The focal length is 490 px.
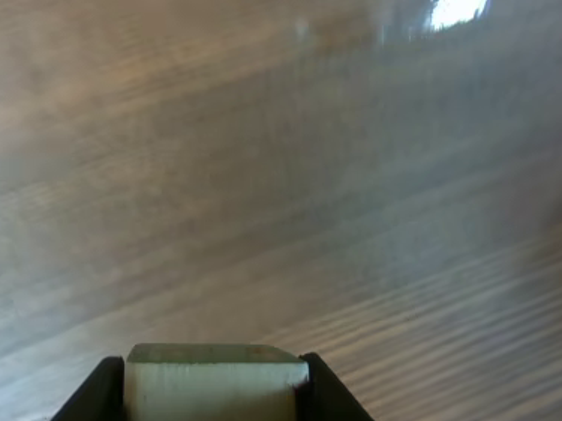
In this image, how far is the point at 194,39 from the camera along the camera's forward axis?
0.181 m

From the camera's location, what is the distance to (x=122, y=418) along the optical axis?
0.257 ft

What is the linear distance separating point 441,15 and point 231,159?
0.108 metres

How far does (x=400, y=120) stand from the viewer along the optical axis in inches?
8.83

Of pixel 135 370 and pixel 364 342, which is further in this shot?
pixel 364 342

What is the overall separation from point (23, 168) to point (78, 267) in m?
0.046

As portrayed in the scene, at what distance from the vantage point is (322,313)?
9.58 inches

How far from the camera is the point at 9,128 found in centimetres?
16.6

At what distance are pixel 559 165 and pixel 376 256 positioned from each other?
10.7 cm

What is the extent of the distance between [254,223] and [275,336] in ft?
0.197

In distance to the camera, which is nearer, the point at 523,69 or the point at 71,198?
the point at 71,198

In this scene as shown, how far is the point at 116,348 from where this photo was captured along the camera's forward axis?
0.210m

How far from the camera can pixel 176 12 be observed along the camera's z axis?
0.577 ft

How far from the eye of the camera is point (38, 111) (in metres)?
0.169

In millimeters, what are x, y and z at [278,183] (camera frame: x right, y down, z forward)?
(-2, -12, 212)

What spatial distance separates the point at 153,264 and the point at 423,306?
14.4 centimetres

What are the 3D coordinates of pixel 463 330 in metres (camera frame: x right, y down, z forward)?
(0.099, 0.066, 0.280)

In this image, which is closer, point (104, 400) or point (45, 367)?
point (104, 400)

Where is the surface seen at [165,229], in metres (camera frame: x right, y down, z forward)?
(-0.049, 0.008, 0.201)

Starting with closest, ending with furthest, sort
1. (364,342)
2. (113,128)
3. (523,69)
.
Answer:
(113,128) → (523,69) → (364,342)

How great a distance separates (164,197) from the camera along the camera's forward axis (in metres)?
0.196

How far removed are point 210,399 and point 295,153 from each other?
145mm

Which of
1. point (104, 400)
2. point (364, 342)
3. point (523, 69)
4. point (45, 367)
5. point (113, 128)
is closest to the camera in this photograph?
point (104, 400)
